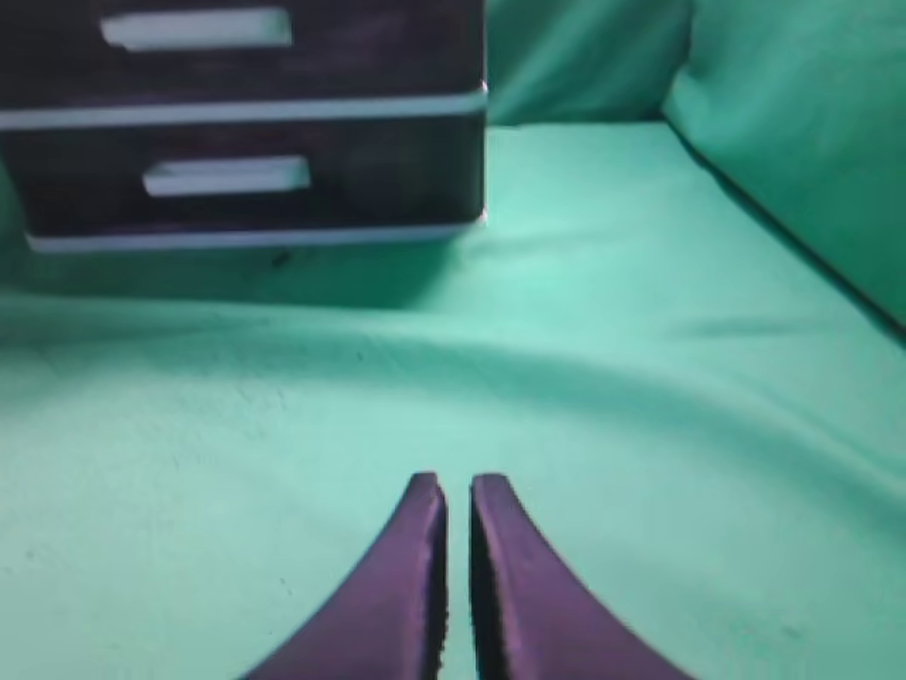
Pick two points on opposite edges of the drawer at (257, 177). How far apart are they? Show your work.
Real size ~ 27.1 cm
Endpoints: (16, 186), (482, 170)
Size in the image = sqrt((482 - 16)**2 + (186 - 170)**2) = 466 px
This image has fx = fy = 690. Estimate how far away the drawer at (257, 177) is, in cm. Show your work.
Depth = focal length * real size / size in the image = 690 * 27.1 / 466 = 40.1 cm
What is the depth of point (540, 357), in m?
0.323
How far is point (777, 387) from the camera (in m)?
0.303
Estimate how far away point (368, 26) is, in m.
0.341
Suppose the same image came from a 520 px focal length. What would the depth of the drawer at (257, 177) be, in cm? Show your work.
Depth = focal length * real size / size in the image = 520 * 27.1 / 466 = 30.2 cm
